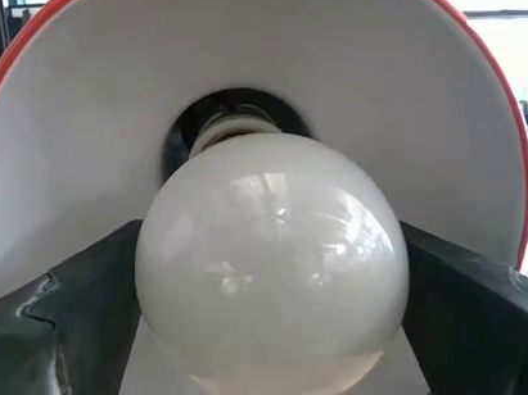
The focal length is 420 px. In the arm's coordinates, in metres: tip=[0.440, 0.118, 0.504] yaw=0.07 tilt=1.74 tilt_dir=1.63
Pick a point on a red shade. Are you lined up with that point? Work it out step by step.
Red shade: pixel (246, 100)
Going straight down, the gripper lands at: (267, 235)
Gap right in the image ≈ -0.004 m
Gap up in the image ≈ 0.023 m
Image right, in the arm's axes = (cos(yaw), sin(yaw)) = (cos(0.07), sin(0.07)) = (0.998, 0.070)
Image up, in the arm's axes = (-sin(yaw), cos(yaw)) = (-0.070, 0.998)
Move = gap right · image right + gap up · image up = -0.004 · (0.998, 0.070) + 0.023 · (-0.070, 0.998) = (-0.006, 0.023) m
Target = tip + move = (0.440, 0.118) + (-0.006, 0.023) = (0.434, 0.141) m
Length of the move = √((-0.006)² + 0.023²) = 0.024 m
Lined up (within 0.02 m)? 0.024 ≥ 0.02, so no
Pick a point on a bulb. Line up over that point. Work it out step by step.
Bulb: pixel (271, 269)
Going straight down, the gripper lands at: (267, 235)
Gap right in the image ≈ -0.002 m
Gap up in the image ≈ -0.035 m
Image right, in the arm's axes = (cos(yaw), sin(yaw)) = (cos(0.07), sin(0.07)) = (0.998, 0.070)
Image up, in the arm's axes = (-sin(yaw), cos(yaw)) = (-0.070, 0.998)
Move = gap right · image right + gap up · image up = -0.002 · (0.998, 0.070) + (-0.035) · (-0.070, 0.998) = (0.000, -0.035) m
Target = tip + move = (0.440, 0.118) + (0.000, -0.035) = (0.440, 0.083) m
Length of the move = √(0.000² + (-0.035)²) = 0.035 m
Lined up to begin with (within 0.02 m)? 0.035 ≥ 0.02, so no
